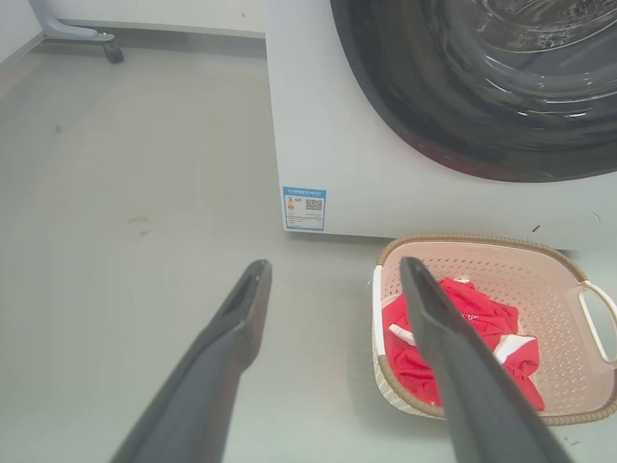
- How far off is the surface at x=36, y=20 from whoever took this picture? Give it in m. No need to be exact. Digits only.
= 0.98
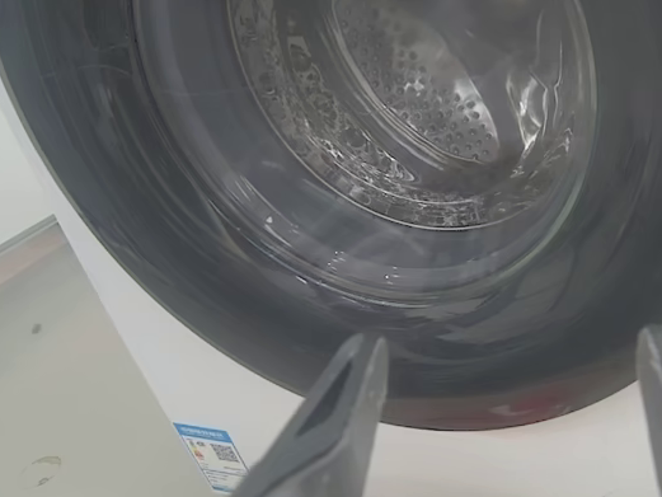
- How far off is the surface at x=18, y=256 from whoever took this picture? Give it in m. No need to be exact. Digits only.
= 1.45
